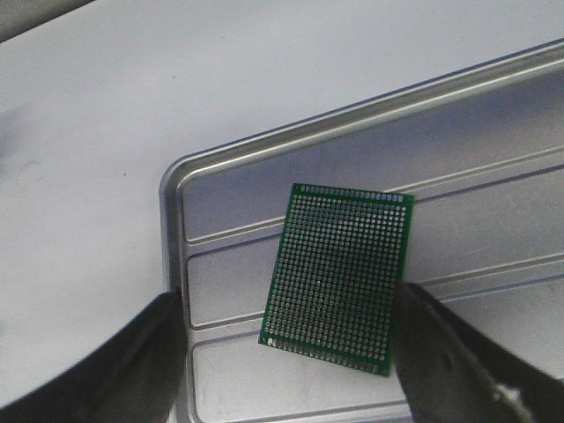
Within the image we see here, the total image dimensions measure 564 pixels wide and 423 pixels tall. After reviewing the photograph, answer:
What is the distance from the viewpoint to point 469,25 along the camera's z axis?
22.4 cm

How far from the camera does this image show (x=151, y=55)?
0.291m

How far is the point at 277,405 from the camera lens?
193 millimetres

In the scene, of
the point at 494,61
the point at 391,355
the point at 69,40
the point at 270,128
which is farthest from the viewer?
the point at 69,40

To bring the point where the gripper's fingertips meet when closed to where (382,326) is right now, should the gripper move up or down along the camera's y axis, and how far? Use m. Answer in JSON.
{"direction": "down", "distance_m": 0.022}

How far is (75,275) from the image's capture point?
25.4 centimetres

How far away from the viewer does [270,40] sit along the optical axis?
26.3 centimetres

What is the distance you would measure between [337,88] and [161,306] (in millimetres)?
171

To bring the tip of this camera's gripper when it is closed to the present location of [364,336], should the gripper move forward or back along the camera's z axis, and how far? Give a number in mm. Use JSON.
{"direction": "forward", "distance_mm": 73}

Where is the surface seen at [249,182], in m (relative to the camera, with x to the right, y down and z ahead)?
(-0.016, -0.010, 0.234)

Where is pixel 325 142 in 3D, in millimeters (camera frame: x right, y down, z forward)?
(24, -31, 227)

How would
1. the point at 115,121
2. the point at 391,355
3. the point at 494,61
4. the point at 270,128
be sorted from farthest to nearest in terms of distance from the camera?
the point at 115,121, the point at 270,128, the point at 494,61, the point at 391,355

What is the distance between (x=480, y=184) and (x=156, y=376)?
16.1 centimetres

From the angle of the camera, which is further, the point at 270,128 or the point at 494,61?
the point at 270,128

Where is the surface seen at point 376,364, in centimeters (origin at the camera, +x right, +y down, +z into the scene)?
(4.1, 6.9, 18.5)

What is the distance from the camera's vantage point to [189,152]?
0.256m

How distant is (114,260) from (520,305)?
20.5 centimetres

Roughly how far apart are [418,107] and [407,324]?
0.141 meters

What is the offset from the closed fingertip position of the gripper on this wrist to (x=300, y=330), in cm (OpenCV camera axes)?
(0.7, 2.7, 8.3)

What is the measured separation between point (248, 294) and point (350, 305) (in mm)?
50

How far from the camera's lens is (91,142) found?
284 millimetres

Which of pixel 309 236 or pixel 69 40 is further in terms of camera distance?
pixel 69 40

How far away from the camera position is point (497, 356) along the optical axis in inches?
3.07

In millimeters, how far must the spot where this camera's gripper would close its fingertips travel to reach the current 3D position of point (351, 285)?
87

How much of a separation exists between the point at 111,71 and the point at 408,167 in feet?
0.692

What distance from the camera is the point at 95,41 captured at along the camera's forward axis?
0.313 metres

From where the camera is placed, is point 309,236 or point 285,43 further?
point 285,43
